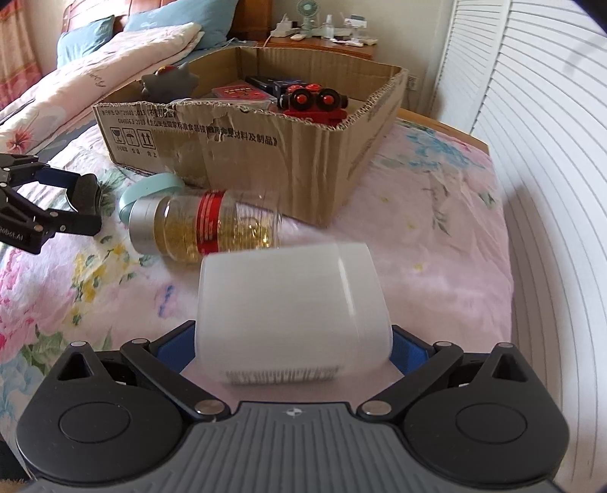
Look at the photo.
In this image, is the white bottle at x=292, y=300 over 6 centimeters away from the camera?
Yep
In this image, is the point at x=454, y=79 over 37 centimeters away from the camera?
Yep
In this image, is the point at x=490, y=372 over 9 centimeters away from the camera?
Nope
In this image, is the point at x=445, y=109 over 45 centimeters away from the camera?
Yep
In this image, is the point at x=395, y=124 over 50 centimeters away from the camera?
Nope
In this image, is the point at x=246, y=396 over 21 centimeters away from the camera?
Nope
